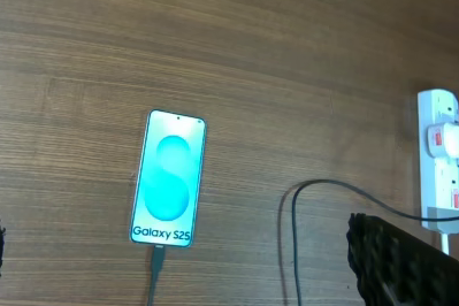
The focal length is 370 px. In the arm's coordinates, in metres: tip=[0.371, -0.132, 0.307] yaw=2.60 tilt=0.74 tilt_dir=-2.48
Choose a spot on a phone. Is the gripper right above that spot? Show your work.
Phone: at (170, 169)
Where the gripper would land: (85, 197)
Offset right in the picture ≈ 0.091 m
Offset up in the picture ≈ 0.031 m
Picture right, in the arm's axes = (cos(yaw), sin(yaw)) = (cos(2.60), sin(2.60)) = (-0.857, 0.516)
Picture up, in the arm's axes = (-sin(yaw), cos(yaw)) = (-0.516, -0.857)
Move = offset right × picture right + offset up × picture up = 0.091 × (-0.857, 0.516) + 0.031 × (-0.516, -0.857) = (-0.094, 0.020) m
Goal = tip + move = (0.371, -0.132) + (-0.094, 0.020) = (0.277, -0.112) m
Length of the move = √((-0.094)² + 0.020²) = 0.096 m
Lined up (within 0.02 m)? 0.096 ≥ 0.02, so no
